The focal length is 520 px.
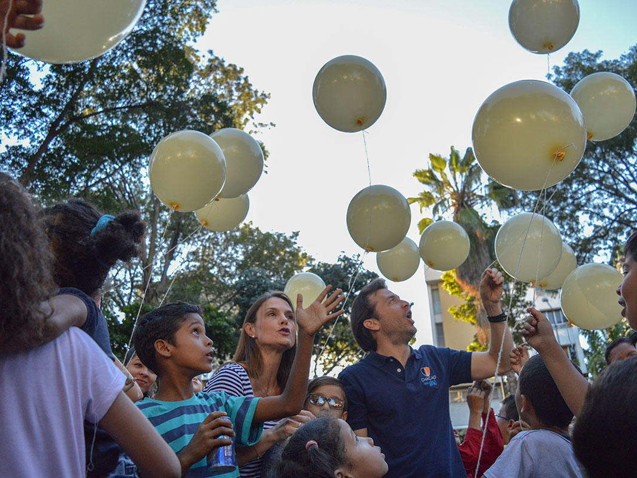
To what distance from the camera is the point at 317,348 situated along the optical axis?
13.4 meters

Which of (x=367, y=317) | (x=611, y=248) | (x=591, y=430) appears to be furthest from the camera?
(x=611, y=248)

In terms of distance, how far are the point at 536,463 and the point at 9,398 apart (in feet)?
6.38

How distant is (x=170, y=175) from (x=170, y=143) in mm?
257

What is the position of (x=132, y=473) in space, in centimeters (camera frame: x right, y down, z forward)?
(-63, 79, 177)

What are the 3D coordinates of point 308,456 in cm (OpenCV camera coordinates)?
(-4, 74, 177)

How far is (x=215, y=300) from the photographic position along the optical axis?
54.8 feet

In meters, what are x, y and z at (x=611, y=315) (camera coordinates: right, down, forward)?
(2.28, 0.59, 4.03)

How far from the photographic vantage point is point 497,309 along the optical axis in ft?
9.90

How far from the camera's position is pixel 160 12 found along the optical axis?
12447mm

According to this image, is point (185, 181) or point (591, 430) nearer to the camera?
point (591, 430)

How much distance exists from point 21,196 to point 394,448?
7.05ft

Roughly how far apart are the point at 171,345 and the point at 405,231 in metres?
2.52

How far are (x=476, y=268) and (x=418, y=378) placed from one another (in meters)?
12.6

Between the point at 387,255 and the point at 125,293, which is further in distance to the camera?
the point at 125,293

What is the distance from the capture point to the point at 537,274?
397 centimetres

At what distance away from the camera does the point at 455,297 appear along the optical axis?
28.3 meters

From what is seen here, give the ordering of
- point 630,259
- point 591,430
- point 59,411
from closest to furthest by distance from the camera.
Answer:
point 591,430 < point 59,411 < point 630,259

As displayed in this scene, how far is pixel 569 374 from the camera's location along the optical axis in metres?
2.03

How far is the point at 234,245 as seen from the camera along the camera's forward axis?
17.5 m

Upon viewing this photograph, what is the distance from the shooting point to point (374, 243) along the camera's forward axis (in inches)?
170

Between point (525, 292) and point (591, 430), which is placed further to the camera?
point (525, 292)

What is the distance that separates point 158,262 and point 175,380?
1217 cm
